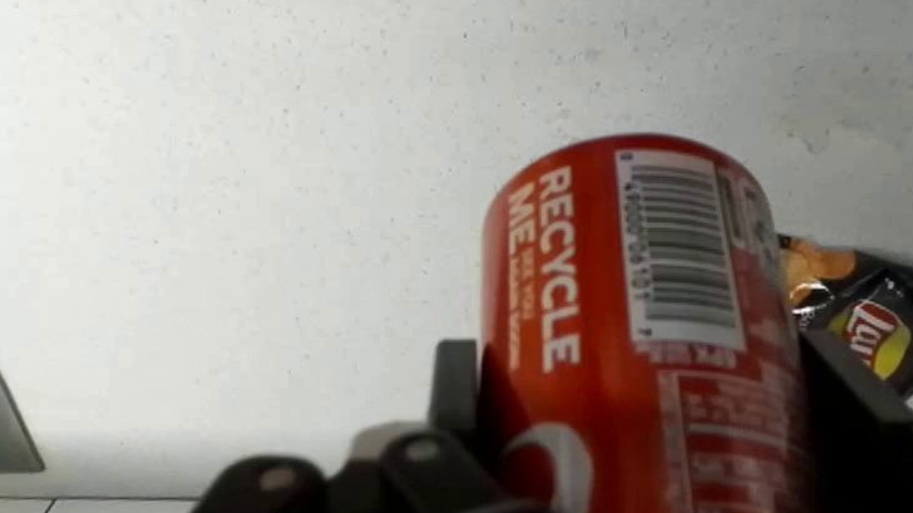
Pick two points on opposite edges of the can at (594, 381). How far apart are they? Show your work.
True span: about 5.1 cm
Endpoints: (484, 402), (796, 343)
Span in pixels = sqrt((796 - 484)^2 + (402 - 343)^2) = 318 px
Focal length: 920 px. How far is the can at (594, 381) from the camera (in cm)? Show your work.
Distance from the camera = focal length * true span / span in pixels = 920 * 5.1 / 318 = 14.8 cm
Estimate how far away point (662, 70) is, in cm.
57.1
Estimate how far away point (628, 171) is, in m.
0.159
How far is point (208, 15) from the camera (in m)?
0.595
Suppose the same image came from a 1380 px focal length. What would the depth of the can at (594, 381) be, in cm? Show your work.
Distance from the camera = focal length * true span / span in pixels = 1380 * 5.1 / 318 = 22.1 cm
